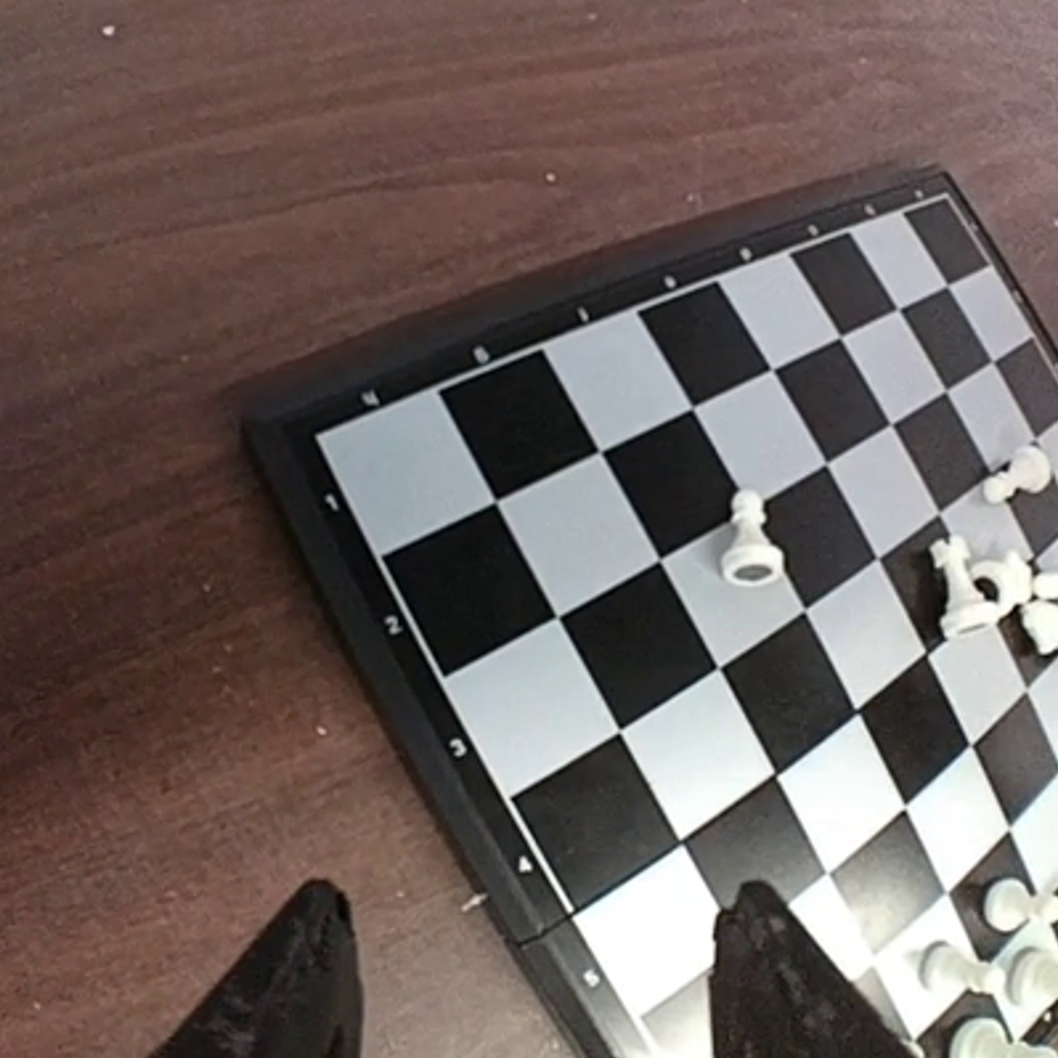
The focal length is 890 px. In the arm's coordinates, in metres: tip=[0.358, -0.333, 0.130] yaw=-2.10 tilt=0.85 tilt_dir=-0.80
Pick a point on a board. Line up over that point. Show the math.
Board: pixel (637, 735)
Going straight down, the gripper lands at: (394, 860)
Offset right in the image ≈ 0.056 m
Offset up in the image ≈ 0.031 m
Image right, in the arm's axes = (cos(yaw), sin(yaw)) = (cos(-2.10), sin(-2.10)) = (-0.505, -0.863)
Image up, in the arm's axes = (-sin(yaw), cos(yaw)) = (0.863, -0.505)
Move = offset right × image right + offset up × image up = 0.056 × (-0.505, -0.863) + 0.031 × (0.863, -0.505) = (-0.002, -0.064) m
Goal = tip + move = (0.358, -0.333) + (-0.002, -0.064) = (0.356, -0.397) m
Distance to move = √((-0.002)² + (-0.064)²) = 0.064 m
Lined up before the move (within 0.02 m)? 0.064 ≥ 0.02, so no
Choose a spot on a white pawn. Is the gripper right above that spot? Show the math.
White pawn: pixel (1030, 470)
Going straight down, the gripper lands at: (394, 860)
Offset right in the image ≈ 0.194 m
Offset up in the image ≈ 0.110 m
Image right, in the arm's axes = (cos(yaw), sin(yaw)) = (cos(-2.10), sin(-2.10)) = (-0.505, -0.863)
Image up, in the arm's axes = (-sin(yaw), cos(yaw)) = (0.863, -0.505)
Move = offset right × image right + offset up × image up = 0.194 × (-0.505, -0.863) + 0.110 × (0.863, -0.505) = (-0.003, -0.223) m
Goal = tip + move = (0.358, -0.333) + (-0.003, -0.223) = (0.355, -0.556) m
Distance to move = √((-0.003)² + (-0.223)²) = 0.223 m
Lined up (within 0.02 m)? 0.223 ≥ 0.02, so no
